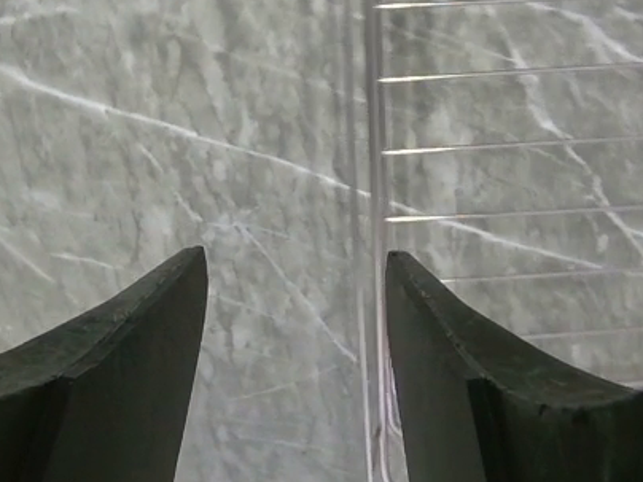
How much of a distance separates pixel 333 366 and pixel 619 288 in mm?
148

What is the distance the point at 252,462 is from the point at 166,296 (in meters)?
0.257

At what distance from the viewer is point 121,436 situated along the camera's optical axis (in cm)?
9.0

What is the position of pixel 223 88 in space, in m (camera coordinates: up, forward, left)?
(0.069, 0.278, 0.044)

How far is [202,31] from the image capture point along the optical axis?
269 mm

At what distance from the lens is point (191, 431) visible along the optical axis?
33.9 centimetres

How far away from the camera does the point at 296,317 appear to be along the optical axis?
0.317 metres

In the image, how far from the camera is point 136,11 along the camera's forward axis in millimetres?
266

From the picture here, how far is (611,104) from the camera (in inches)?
11.11

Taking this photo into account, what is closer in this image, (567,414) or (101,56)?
(567,414)

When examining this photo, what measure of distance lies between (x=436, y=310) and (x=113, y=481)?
54mm

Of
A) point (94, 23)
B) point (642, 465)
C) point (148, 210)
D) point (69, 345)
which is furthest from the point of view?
point (148, 210)

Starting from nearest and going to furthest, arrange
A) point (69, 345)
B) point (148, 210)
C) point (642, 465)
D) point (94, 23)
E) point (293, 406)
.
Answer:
point (642, 465), point (69, 345), point (94, 23), point (148, 210), point (293, 406)

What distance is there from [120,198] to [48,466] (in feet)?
0.795

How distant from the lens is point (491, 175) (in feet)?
0.961

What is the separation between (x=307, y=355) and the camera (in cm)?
32.4

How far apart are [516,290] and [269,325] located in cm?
12.3

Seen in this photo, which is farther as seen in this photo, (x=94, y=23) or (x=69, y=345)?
(x=94, y=23)

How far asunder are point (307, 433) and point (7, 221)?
18.6cm

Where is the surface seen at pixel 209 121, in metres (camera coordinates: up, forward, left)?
(0.055, 0.283, 0.051)

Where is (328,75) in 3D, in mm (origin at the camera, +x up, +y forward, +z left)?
(74, 276, -3)

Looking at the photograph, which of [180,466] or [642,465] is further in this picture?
[180,466]

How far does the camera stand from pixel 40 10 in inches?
10.45
